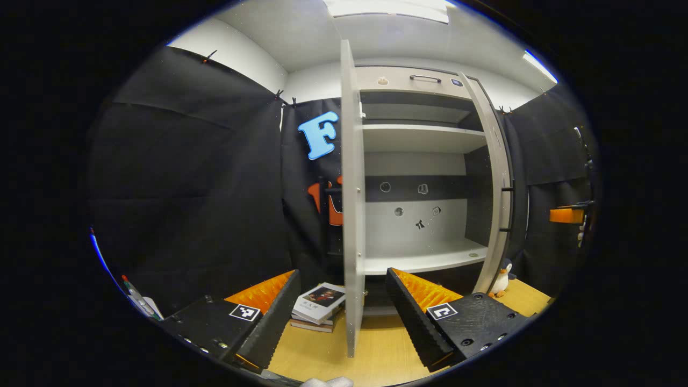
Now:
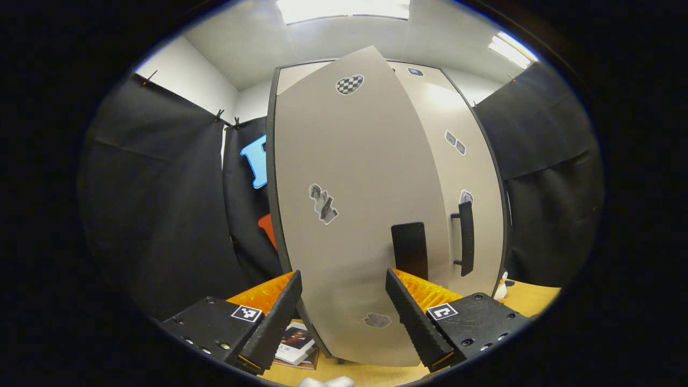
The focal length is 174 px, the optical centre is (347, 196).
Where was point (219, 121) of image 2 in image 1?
[278, 99]
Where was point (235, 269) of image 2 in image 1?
[281, 229]
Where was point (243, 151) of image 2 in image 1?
[300, 127]
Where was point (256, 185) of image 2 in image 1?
[311, 157]
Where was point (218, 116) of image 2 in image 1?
[278, 95]
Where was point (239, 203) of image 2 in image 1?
[293, 171]
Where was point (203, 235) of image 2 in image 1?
[258, 196]
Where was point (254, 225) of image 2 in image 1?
[304, 192]
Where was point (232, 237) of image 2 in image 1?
[282, 201]
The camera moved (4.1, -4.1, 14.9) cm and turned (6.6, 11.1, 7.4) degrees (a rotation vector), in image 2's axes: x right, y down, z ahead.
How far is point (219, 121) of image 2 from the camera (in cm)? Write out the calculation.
In image 1: (278, 99)
Lens distortion: too large to triangulate
Depth ~ 71.3 cm
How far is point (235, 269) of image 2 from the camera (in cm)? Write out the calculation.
In image 1: (281, 229)
Lens distortion: too large to triangulate
Depth ~ 68.6 cm
